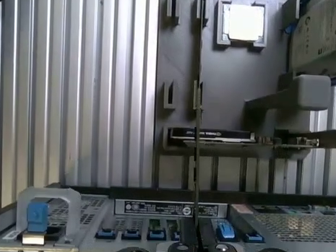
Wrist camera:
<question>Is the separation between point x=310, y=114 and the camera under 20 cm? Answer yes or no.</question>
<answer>No.</answer>
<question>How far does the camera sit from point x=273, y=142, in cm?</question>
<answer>30.2 cm.</answer>
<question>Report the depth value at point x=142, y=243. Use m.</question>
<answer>0.217 m.</answer>
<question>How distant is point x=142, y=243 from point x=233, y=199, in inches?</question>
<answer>7.1 in.</answer>
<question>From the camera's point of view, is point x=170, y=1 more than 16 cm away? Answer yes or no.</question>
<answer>Yes.</answer>
